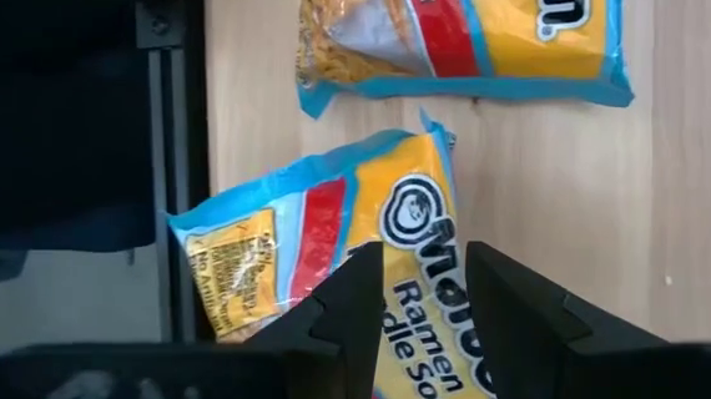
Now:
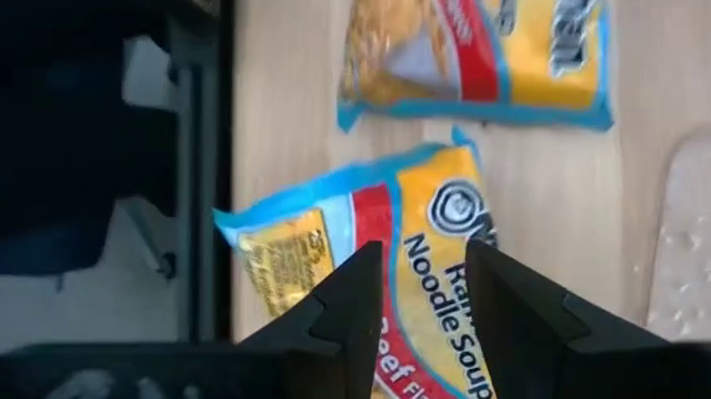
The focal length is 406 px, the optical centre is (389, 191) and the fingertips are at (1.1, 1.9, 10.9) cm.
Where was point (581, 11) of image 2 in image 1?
out of view
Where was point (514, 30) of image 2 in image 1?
out of view
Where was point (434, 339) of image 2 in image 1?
[388, 367]
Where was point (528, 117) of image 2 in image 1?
[525, 92]
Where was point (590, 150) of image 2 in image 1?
[611, 130]
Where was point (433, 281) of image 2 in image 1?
[383, 299]
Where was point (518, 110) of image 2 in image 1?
[507, 83]
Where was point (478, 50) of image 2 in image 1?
[443, 8]
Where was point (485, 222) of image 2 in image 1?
[444, 230]
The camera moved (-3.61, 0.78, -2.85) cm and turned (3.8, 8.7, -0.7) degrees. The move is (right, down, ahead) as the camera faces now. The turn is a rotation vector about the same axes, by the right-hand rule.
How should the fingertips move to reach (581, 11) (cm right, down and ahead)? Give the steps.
Same point in image 1: out of view, so can't triangulate
Depth ~ 15.1 cm
Right of the camera = (x - centre x) * depth / focal length = (581 - 389) * 15.1 / 406 = 7.1 cm
Down from the camera = (y - centre y) * depth / focal length = (11 - 191) * 15.1 / 406 = -6.7 cm
From the fingertips = (right, down, depth) - fingertips = (7.1, -6.7, 15.1) - (1.1, 1.9, 10.9) = (6.0, -8.6, 4.2) cm
Is that point where the fingertips would close? no
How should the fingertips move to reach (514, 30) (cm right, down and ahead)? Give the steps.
Same point in image 1: out of view, so can't triangulate
Depth ~ 15.4 cm
Right of the camera = (x - centre x) * depth / focal length = (514 - 389) * 15.4 / 406 = 4.7 cm
Down from the camera = (y - centre y) * depth / focal length = (30 - 191) * 15.4 / 406 = -6.1 cm
From the fingertips = (right, down, depth) - fingertips = (4.7, -6.1, 15.4) - (1.1, 1.9, 10.9) = (3.6, -8.0, 4.5) cm
Is that point where the fingertips would close? no
